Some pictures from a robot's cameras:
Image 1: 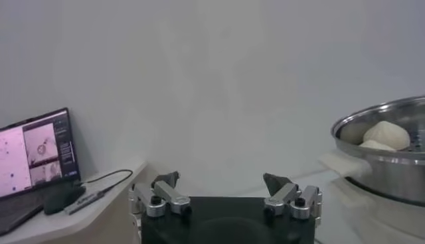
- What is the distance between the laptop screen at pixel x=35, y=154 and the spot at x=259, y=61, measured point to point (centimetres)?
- Just about 82.1 centimeters.
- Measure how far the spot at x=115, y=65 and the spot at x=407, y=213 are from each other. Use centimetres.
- I get 79.1 centimeters.
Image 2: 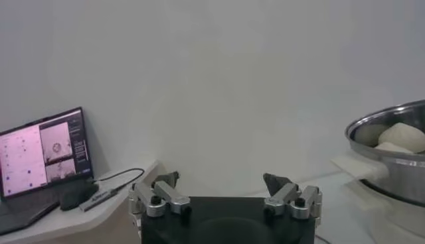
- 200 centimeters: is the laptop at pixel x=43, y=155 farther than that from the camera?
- no
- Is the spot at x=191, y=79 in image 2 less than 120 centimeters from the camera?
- yes
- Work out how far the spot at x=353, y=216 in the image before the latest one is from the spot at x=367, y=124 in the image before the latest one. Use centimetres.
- 20.1 centimeters or so.
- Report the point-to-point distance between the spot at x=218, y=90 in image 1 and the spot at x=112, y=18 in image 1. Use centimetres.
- They're about 41.4 centimeters apart.
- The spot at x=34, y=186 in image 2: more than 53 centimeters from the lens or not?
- yes
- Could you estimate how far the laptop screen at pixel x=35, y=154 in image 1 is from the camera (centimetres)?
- Close to 75.4 centimeters.
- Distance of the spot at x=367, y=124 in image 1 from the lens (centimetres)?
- Roughly 48.0 centimeters.
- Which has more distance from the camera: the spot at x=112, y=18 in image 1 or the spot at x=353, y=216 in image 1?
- Farther: the spot at x=112, y=18 in image 1
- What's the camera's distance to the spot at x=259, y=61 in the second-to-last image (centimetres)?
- It's about 66.5 centimeters away.
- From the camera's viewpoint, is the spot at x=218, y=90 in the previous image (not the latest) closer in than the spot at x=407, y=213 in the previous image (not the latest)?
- no
